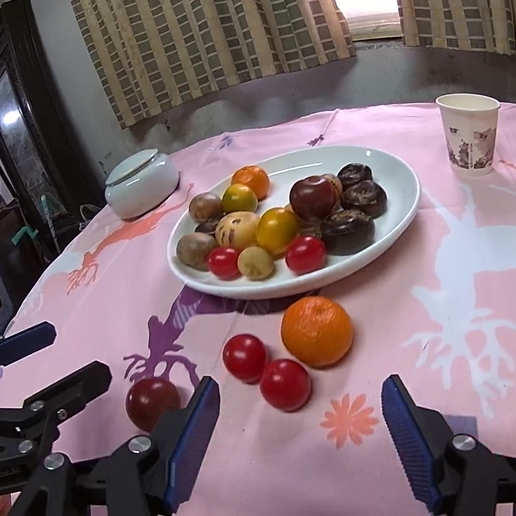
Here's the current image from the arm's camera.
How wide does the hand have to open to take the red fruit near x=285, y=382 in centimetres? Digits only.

2.9

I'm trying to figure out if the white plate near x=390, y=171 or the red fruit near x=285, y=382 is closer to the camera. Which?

red fruit

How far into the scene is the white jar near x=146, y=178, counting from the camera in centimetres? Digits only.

43.4

